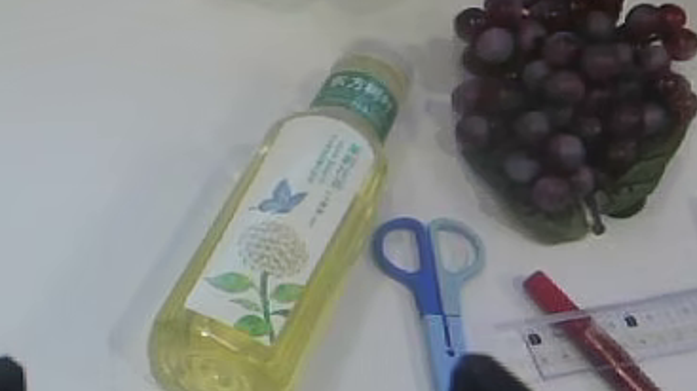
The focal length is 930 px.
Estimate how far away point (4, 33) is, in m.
0.51
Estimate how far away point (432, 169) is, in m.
0.49
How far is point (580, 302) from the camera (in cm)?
45.1
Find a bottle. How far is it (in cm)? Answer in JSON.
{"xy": [238, 327], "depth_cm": 35.3}
